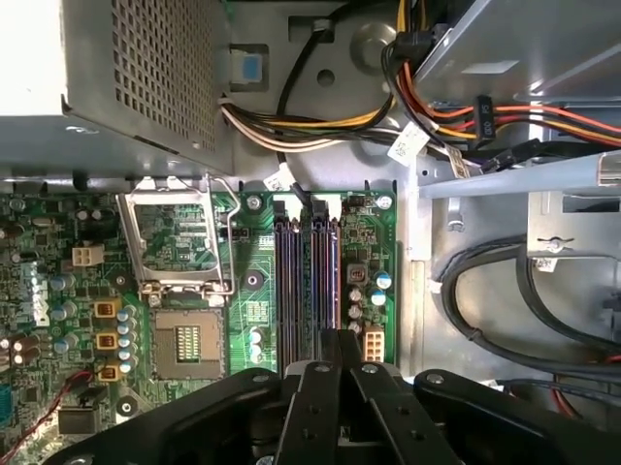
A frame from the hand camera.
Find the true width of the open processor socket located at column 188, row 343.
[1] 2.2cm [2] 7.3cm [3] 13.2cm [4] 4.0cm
4

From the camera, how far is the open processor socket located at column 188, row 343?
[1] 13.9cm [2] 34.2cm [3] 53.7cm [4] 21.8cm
4

